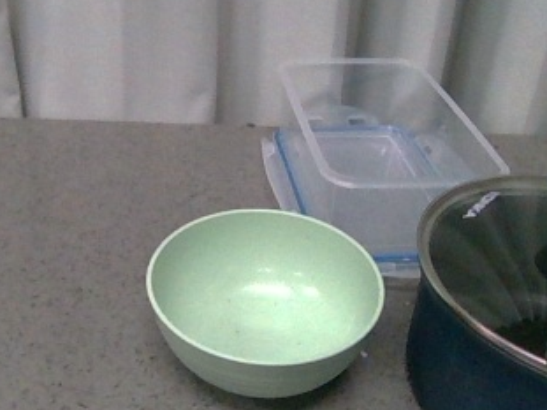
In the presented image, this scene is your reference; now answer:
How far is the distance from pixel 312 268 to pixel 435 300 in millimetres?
110

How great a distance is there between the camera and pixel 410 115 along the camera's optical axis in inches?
26.79

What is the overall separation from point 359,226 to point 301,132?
0.085 metres

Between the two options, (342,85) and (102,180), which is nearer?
(102,180)

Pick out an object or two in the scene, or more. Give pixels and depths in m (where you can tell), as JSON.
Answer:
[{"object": "glass lid", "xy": [517, 264]}, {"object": "green bowl", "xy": [266, 298], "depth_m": 0.460}, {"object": "clear plastic container", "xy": [384, 148]}]

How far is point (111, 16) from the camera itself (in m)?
0.607

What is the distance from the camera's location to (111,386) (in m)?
0.401

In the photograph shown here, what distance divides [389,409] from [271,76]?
0.365m

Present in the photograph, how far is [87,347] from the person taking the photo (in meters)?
0.426

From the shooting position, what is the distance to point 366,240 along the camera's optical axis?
499 mm

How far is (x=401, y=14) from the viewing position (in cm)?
67.0

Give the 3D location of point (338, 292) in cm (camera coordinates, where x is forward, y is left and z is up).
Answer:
(44.3, -3.9, -5.4)

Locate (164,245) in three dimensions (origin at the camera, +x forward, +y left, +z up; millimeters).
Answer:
(420, 66, -24)

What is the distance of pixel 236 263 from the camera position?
46.1 cm

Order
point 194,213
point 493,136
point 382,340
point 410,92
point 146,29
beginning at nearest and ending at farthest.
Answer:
1. point 382,340
2. point 194,213
3. point 146,29
4. point 410,92
5. point 493,136

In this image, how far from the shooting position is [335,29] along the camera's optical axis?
25.60 inches

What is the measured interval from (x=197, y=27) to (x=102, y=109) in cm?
12.4

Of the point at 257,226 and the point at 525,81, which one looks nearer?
the point at 257,226
